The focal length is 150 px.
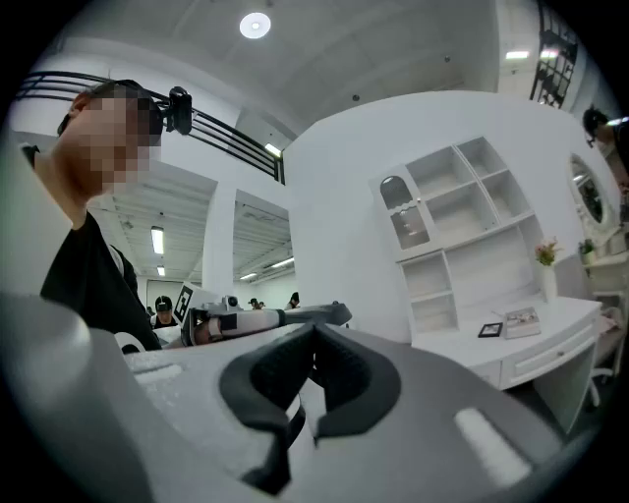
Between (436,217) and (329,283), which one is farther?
(329,283)

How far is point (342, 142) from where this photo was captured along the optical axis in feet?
5.250

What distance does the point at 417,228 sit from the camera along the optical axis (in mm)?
810

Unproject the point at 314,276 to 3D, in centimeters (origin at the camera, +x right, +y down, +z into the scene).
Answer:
(-1.2, 29.4, 158.6)

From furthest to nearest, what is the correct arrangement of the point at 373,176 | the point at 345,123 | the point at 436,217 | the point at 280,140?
1. the point at 280,140
2. the point at 345,123
3. the point at 373,176
4. the point at 436,217

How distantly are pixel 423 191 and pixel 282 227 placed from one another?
2340 millimetres

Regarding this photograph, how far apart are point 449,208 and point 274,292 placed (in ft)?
18.090

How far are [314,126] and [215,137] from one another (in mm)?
1524

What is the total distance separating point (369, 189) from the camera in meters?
1.322

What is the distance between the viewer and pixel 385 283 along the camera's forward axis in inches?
44.42

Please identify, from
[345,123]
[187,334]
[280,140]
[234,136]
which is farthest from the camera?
[280,140]

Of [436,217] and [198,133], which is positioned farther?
[198,133]

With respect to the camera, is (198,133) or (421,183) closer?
(421,183)

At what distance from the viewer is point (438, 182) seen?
0.922m

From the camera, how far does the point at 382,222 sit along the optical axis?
121.0cm

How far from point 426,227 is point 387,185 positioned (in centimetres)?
40.4

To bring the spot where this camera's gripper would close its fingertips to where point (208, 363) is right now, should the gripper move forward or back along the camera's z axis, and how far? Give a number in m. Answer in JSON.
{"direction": "back", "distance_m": 0.061}

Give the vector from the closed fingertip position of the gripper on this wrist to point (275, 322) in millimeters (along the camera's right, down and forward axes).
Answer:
(-40, 35, 58)

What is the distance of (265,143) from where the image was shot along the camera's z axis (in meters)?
3.774

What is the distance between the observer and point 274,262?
180.01 inches

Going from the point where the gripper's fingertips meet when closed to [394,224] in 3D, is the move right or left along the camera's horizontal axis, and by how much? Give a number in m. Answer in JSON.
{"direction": "right", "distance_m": 0.530}

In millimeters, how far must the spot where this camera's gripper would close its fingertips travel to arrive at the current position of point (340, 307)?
931

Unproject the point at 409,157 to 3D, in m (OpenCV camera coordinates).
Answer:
(0.867, -0.846, 1.102)

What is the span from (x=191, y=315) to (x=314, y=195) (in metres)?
1.758

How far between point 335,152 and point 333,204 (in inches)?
28.70

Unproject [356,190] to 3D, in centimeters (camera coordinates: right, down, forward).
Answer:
(41.5, -59.9, 140.6)

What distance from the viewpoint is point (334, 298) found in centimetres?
139.8
